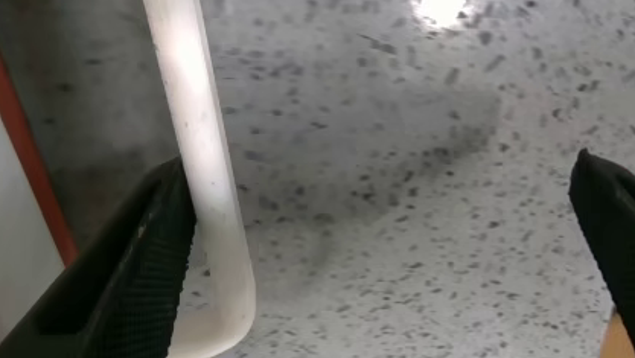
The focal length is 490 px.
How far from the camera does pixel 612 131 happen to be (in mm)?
157

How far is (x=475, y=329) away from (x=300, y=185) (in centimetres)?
9.7

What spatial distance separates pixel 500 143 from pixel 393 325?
0.080 metres

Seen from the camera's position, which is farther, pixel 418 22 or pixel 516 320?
pixel 516 320

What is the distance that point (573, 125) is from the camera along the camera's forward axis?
15.5 cm

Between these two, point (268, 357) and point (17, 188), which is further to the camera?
point (268, 357)

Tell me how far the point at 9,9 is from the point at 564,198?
175 mm

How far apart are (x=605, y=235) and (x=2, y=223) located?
0.138 meters

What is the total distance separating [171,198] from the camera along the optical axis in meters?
0.103

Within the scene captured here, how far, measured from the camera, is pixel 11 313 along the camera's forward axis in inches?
4.69

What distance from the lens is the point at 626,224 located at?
9.4 centimetres

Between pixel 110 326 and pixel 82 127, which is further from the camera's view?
pixel 82 127

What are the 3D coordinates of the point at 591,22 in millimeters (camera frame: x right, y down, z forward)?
(81, -46, 140)

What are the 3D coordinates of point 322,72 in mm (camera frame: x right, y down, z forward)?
(2, -30, 141)

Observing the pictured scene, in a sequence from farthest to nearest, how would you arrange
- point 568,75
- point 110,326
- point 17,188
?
1. point 568,75
2. point 17,188
3. point 110,326

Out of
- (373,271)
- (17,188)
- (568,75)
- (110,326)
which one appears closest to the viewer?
(110,326)

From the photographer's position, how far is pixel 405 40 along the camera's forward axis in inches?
5.45

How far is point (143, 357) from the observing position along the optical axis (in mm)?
86

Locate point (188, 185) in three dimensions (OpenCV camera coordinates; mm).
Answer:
(-29, 1, 115)

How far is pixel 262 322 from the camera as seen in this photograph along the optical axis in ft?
0.591

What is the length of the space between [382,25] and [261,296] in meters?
0.100

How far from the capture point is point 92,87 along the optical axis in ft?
0.452

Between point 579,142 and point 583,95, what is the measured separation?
0.054 ft
